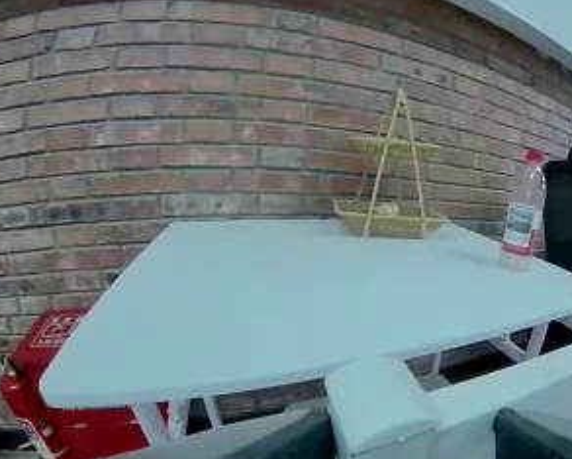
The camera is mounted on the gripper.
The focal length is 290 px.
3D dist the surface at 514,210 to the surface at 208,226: 26.1 inches
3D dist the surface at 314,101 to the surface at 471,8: 21.6 inches
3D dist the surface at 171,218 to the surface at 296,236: 13.5 inches
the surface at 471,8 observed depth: 26.2 inches
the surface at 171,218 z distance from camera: 31.2 inches
